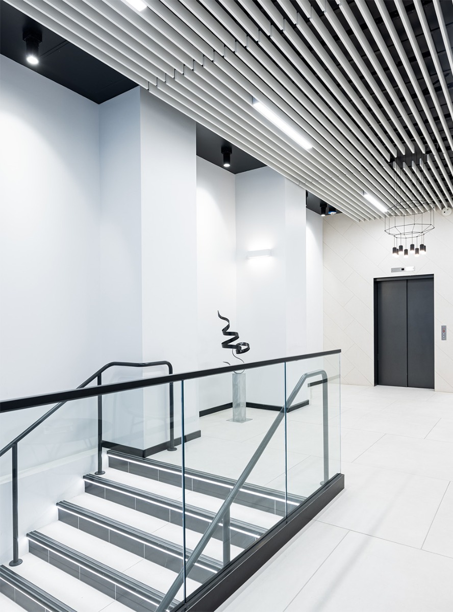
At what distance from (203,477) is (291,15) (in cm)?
289

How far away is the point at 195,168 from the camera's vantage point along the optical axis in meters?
4.96

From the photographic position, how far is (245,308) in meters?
6.81

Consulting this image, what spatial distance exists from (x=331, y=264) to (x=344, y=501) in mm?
6477

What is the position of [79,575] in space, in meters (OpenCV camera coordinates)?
(-0.57, 1.04, 1.65)

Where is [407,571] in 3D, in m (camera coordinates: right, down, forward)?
(1.03, 1.51, 2.43)

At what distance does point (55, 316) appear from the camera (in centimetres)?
411

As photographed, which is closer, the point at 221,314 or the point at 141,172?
the point at 141,172

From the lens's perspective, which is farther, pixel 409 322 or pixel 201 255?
pixel 409 322

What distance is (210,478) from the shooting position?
217 cm

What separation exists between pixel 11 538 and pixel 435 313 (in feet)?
26.8

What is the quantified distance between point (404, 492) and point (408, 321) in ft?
18.4

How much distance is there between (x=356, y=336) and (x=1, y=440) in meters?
8.28

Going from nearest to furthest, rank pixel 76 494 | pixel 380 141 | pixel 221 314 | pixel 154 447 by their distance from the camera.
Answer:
pixel 76 494 → pixel 154 447 → pixel 380 141 → pixel 221 314

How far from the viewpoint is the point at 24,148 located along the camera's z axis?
3855 millimetres

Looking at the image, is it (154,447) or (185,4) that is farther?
(185,4)

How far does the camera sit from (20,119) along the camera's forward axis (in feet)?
12.6

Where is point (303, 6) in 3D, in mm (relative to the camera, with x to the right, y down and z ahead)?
(493, -1909, 2730)

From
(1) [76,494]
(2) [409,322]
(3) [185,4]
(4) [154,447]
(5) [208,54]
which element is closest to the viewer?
(1) [76,494]

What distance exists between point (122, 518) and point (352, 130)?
438cm

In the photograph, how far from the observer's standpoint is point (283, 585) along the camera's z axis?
7.59 feet

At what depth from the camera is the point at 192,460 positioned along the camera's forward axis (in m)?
2.03

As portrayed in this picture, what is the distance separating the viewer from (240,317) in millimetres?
6859
